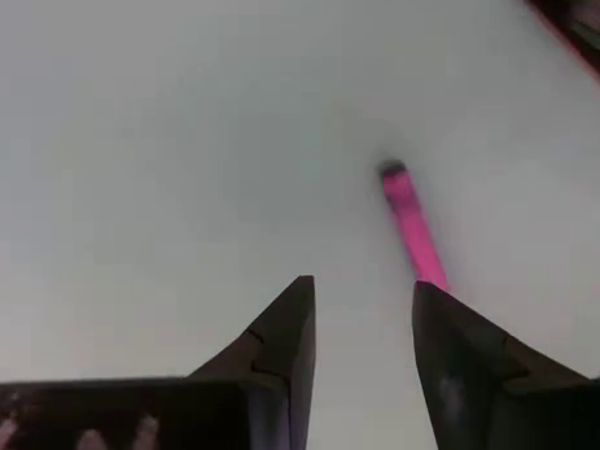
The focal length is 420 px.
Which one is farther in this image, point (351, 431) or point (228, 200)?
point (351, 431)

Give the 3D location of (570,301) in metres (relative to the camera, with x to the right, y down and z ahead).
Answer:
(0.101, 0.028, 0.150)

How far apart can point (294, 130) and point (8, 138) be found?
0.079 metres

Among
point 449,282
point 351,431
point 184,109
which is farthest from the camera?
point 351,431

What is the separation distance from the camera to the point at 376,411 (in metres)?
0.164

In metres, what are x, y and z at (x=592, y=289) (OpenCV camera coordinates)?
(0.108, 0.024, 0.148)

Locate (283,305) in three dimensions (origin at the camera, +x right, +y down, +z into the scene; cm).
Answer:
(-0.3, 1.7, 8.8)

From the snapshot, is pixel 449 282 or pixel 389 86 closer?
pixel 389 86

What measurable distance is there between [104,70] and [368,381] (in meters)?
0.135

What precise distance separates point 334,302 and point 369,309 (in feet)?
0.042

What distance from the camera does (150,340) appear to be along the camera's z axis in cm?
14.6

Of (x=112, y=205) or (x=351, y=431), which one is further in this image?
(x=351, y=431)

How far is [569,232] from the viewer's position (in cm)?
13.9

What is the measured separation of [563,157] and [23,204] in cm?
16.6

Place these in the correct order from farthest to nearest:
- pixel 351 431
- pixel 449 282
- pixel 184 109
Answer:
pixel 351 431 → pixel 449 282 → pixel 184 109

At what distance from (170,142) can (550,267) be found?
0.438 feet

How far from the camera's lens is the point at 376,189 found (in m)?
0.131

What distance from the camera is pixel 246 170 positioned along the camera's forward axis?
127 millimetres

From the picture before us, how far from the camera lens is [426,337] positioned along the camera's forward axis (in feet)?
0.288

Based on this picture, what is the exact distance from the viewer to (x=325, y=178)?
129mm

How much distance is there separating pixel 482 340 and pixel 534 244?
0.086m

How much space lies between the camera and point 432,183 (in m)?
0.131

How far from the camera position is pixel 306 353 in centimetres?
8.5
